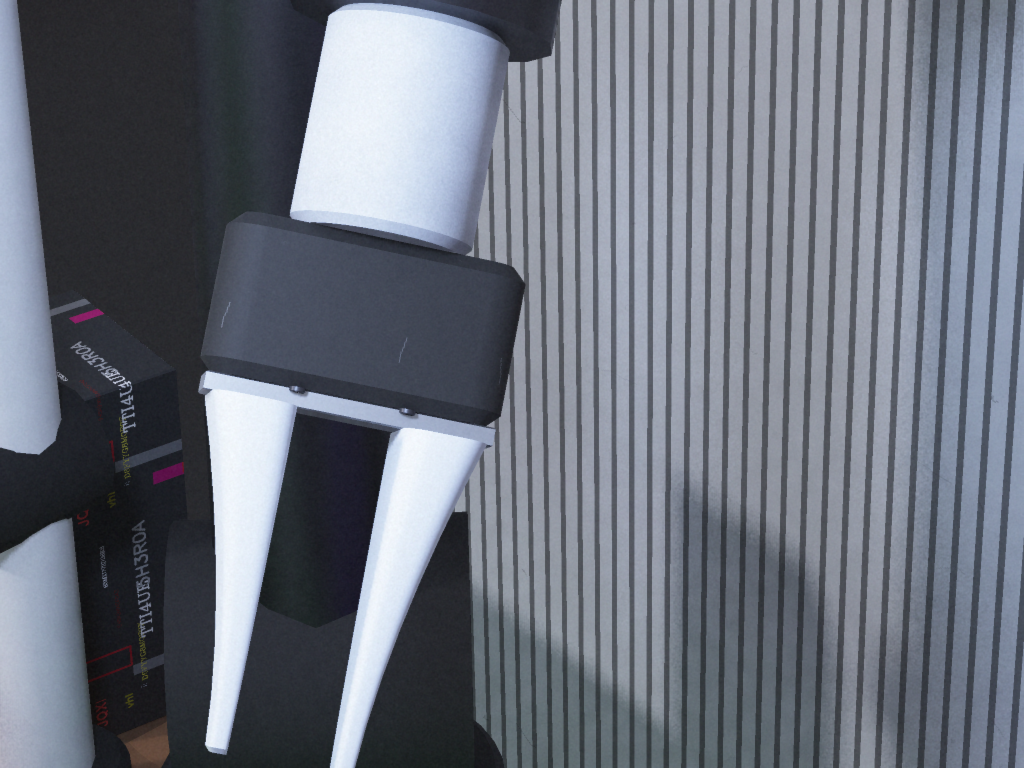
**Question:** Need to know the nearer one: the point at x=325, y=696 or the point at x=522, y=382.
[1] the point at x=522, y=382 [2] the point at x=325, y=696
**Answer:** 2

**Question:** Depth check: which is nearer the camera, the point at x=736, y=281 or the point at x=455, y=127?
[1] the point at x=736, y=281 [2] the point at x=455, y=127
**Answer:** 2

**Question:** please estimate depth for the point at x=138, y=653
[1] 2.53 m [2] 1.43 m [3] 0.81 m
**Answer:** 2

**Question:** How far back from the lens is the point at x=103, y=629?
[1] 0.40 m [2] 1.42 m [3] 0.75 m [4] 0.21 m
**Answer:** 2

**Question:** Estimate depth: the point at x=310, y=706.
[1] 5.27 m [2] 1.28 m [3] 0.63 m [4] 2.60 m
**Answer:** 2

